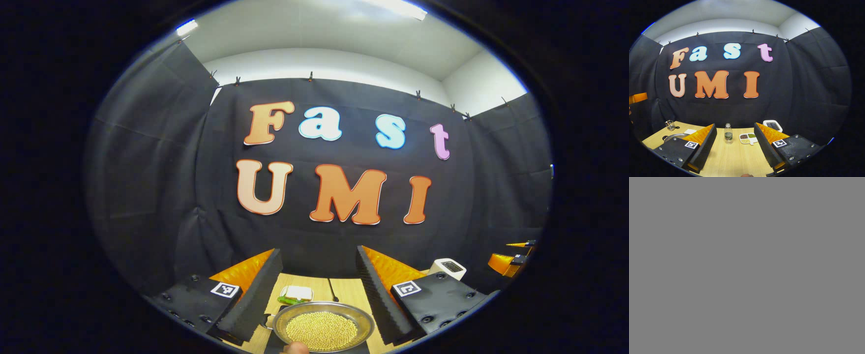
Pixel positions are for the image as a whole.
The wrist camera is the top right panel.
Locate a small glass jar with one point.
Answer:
(670, 125)

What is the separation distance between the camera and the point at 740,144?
17.41 inches

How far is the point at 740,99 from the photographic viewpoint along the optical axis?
78.6 cm

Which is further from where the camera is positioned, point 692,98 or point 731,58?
point 731,58

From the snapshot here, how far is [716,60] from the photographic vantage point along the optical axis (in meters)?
0.726

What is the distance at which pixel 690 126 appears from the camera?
1.834ft

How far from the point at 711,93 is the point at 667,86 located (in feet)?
1.851

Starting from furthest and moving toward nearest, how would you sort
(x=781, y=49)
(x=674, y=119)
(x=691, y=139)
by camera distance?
(x=781, y=49) > (x=674, y=119) > (x=691, y=139)

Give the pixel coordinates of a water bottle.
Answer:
(728, 134)

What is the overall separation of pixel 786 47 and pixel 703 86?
1.327m

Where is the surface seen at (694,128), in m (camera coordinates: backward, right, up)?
(-0.544, -0.493, -0.450)

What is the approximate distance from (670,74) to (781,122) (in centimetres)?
149.6

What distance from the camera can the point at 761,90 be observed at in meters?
0.833

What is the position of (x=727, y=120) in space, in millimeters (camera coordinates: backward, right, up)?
(-753, -196, -390)

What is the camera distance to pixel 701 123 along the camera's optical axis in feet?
2.222

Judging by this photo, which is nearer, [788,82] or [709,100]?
[709,100]

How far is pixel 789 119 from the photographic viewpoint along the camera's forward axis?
2.599 ft

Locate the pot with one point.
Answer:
[675, 136]

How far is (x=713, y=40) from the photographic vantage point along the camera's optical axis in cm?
72.9

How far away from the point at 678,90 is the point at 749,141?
871 millimetres
